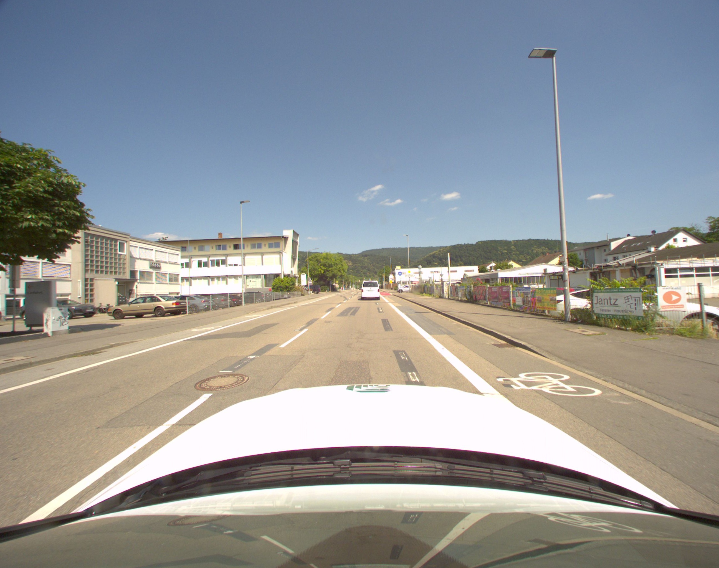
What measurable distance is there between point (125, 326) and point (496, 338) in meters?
15.5

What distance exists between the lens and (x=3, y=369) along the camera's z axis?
19.6ft

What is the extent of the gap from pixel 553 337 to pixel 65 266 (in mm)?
38953

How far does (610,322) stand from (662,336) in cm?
121

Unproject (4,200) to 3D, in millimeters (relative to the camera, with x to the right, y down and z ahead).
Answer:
(-10402, -2318, 7766)

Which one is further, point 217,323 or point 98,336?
point 217,323

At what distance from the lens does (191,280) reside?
167 ft

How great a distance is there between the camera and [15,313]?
10299 millimetres

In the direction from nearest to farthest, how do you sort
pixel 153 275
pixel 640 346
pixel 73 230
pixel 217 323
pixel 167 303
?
pixel 640 346
pixel 73 230
pixel 217 323
pixel 167 303
pixel 153 275

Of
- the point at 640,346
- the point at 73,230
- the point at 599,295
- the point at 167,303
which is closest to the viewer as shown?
the point at 640,346

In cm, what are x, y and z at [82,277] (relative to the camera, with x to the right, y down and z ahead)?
(-2793, -45, 2663)

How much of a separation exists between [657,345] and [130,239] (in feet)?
148

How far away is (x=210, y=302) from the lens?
19343 mm

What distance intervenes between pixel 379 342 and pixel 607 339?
17.9ft

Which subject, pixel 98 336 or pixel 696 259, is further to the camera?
pixel 696 259

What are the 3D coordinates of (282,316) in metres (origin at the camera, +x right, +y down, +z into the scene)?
(-4.49, 1.83, 14.65)

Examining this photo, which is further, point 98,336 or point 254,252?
point 254,252

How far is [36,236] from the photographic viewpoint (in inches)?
351

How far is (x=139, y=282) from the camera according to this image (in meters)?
34.5

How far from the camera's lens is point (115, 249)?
3156 centimetres

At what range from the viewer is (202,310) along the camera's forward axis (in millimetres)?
18355

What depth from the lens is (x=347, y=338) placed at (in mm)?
7838

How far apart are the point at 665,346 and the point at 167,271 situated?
48646mm
